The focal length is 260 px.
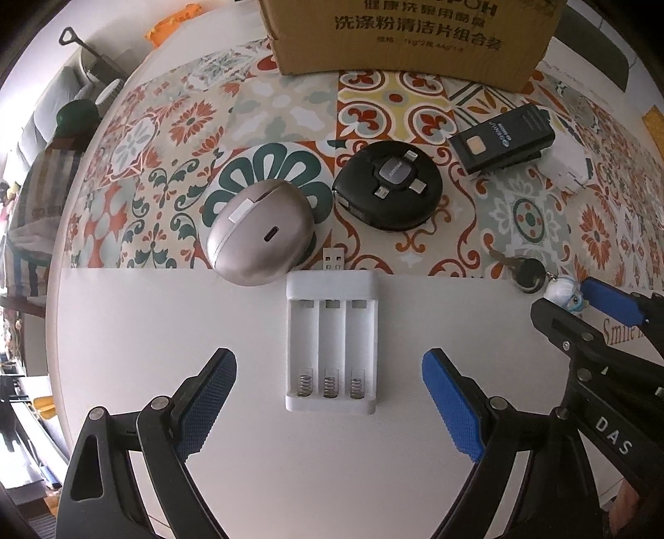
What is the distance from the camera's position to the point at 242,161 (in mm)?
160

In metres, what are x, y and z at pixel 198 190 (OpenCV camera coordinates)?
(-0.096, -0.067, 0.161)

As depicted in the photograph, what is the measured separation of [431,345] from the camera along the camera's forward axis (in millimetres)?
129

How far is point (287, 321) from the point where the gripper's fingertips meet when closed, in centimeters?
2.6

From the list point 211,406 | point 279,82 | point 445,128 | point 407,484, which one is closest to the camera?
point 211,406

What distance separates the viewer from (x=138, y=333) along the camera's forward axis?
0.151 m

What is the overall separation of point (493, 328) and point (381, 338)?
0.226 ft

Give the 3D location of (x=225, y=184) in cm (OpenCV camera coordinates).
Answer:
(-7.3, -6.8, 15.8)

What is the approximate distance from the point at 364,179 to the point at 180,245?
0.426ft

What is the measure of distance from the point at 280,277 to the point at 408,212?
0.078 meters

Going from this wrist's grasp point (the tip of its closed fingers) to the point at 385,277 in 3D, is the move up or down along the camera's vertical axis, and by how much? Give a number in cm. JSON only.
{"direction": "up", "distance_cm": 3.7}

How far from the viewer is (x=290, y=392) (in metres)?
0.125

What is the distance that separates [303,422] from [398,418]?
5.4 cm

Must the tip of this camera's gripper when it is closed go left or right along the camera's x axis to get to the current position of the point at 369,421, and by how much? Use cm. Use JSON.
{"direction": "right", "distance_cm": 2.3}

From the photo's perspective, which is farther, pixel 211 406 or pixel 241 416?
pixel 241 416

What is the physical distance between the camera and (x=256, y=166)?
15.8 centimetres

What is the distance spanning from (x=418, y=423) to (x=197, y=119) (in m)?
0.293

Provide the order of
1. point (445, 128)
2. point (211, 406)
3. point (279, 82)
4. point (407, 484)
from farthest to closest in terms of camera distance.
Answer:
point (279, 82) > point (445, 128) > point (407, 484) > point (211, 406)

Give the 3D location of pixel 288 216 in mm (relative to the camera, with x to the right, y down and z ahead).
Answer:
(-20, -32, 123)

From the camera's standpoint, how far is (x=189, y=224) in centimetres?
15.7

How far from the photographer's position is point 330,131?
0.156 meters

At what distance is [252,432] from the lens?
0.434 ft

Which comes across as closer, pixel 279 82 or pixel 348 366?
pixel 348 366

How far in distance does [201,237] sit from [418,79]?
0.216 metres

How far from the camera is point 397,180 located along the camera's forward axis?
4.59 inches

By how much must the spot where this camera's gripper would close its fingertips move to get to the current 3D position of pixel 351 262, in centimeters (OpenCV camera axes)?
(1.2, -4.5, 1.0)
